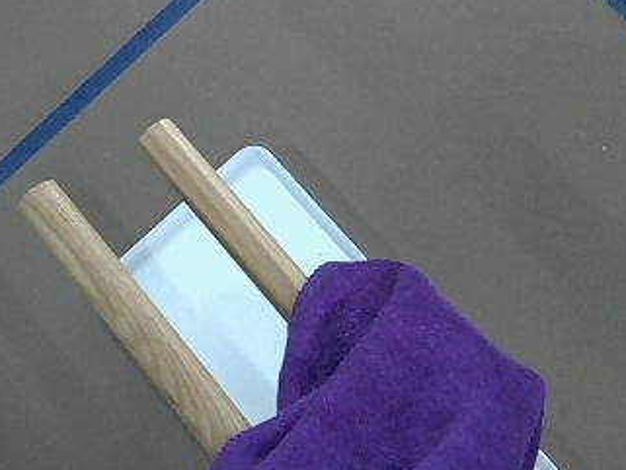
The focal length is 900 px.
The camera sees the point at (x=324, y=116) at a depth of 41.5cm.
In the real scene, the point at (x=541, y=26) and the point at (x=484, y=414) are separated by 23.2cm, point to point.
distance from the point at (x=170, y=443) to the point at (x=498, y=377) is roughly 20.7cm
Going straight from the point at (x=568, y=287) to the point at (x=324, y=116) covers 12.9cm.
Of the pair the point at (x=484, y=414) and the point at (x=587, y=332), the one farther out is the point at (x=587, y=332).
